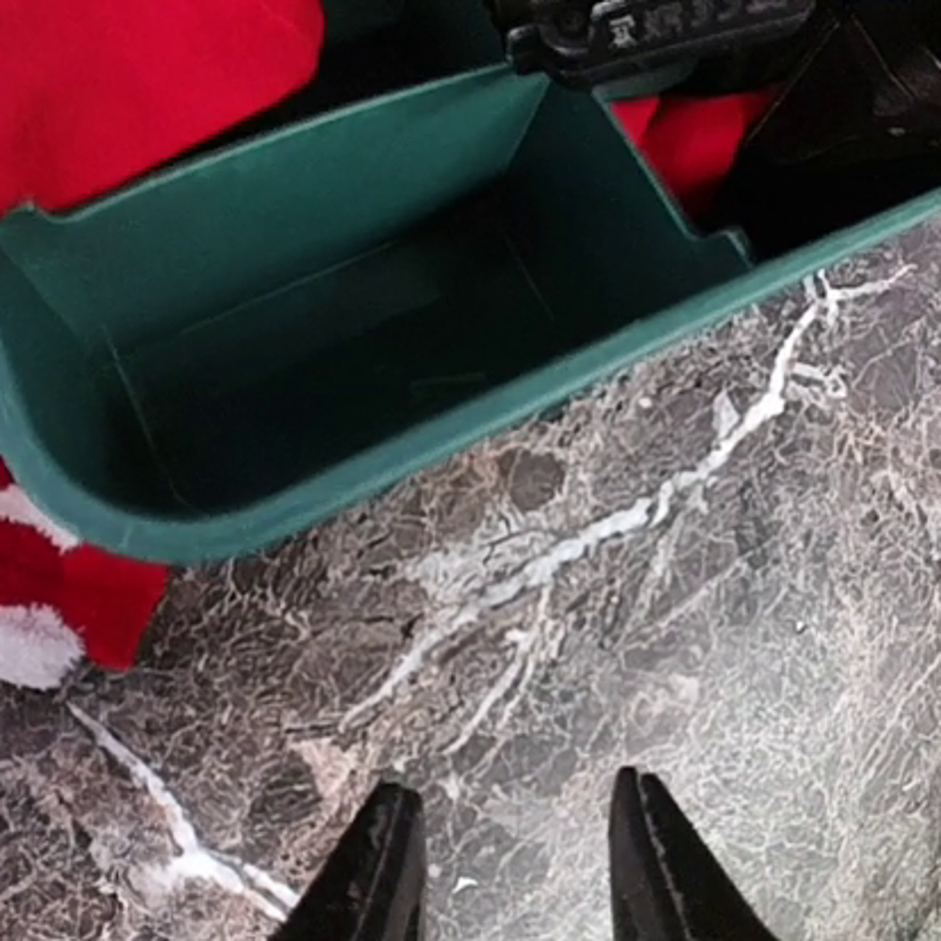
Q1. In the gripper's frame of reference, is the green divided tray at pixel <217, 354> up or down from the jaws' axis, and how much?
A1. It's 2 centimeters up.

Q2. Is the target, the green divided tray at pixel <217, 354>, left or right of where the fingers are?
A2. Easy: left.

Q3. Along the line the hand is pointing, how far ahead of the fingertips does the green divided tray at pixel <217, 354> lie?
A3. Something like 11 centimeters.

